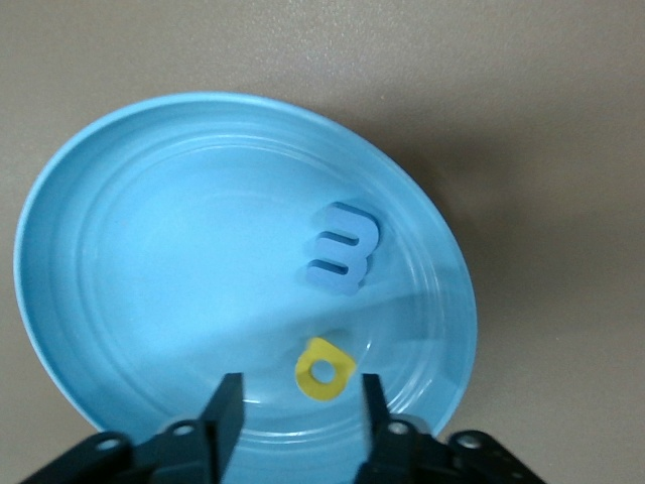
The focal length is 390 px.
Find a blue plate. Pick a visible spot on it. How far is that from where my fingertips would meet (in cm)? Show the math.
Where the fingertips would meet: at (301, 394), depth: about 16.4 cm
Blue plate: at (121, 202), depth: about 16.5 cm
Ahead = object depth - fingertip depth = 16.5 - 16.4 = 0.1 cm
Right of the fingertips: about -7.7 cm
Down from the fingertips: about -8.1 cm
Straight-line distance = sqrt(ahead^2 + right^2 + down^2) = sqrt(0.1^2 + (-7.7)^2 + (-8.1)^2) = 11.2 cm
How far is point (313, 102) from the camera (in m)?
0.151
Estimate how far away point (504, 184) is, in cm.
15.3
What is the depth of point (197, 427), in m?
0.117
